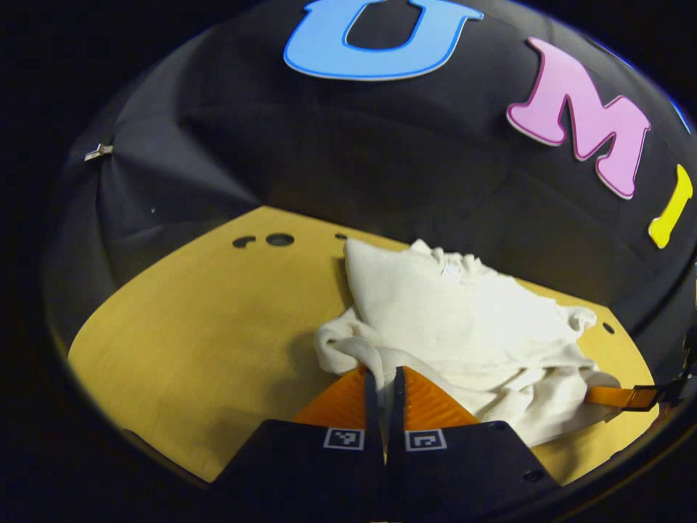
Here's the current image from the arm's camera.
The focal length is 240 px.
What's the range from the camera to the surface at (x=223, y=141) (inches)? Roughly 16.1 inches from the viewpoint.
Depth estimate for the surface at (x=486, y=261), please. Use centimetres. It's 44.3 centimetres away.
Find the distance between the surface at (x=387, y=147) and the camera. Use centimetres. Estimated at 34.5 centimetres.
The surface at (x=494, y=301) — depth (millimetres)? About 312 millimetres.
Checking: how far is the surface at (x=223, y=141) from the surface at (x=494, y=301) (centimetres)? That's roughly 66.0 centimetres.
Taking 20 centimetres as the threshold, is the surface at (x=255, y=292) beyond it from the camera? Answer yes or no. yes
